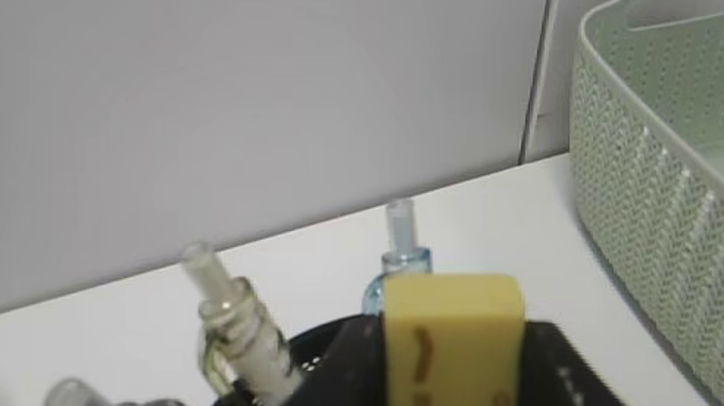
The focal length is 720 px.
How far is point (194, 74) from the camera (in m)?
0.26
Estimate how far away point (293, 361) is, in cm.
14.2
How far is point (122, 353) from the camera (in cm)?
26.2
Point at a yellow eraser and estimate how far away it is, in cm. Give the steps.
Location: (449, 374)
Opposite edges: (387, 381), (517, 381)
Span in the image = 517 - 387 = 130 px
True span ≈ 1.9 cm
Depth = focal length * true span / span in the image = 720 * 1.9 / 130 = 10.5 cm
